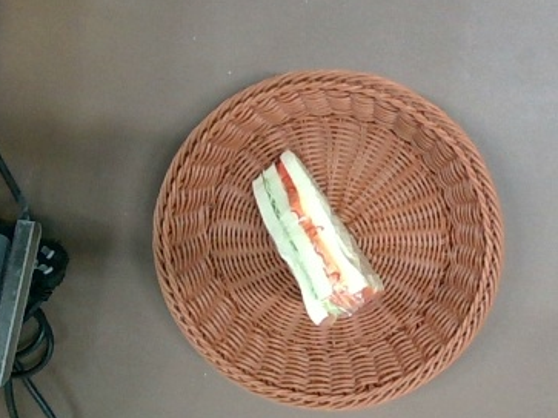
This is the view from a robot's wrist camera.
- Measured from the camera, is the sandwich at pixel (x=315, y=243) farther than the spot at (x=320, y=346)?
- no
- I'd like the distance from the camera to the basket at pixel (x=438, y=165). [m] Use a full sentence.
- The basket at pixel (x=438, y=165) lies at roughly 0.503 metres from the camera.
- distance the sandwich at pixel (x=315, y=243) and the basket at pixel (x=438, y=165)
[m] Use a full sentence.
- In the real scene, the sandwich at pixel (x=315, y=243) and the basket at pixel (x=438, y=165) are separated by 0.136 metres, point to point.
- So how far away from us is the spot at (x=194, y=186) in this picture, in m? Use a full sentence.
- In camera coordinates, the spot at (x=194, y=186) has a depth of 0.522 metres.
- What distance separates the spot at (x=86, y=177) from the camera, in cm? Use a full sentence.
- The estimated depth of the spot at (x=86, y=177) from the camera is 57.3 centimetres.
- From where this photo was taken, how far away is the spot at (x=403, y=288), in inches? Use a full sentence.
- The distance from the camera to the spot at (x=403, y=288) is 21.2 inches.
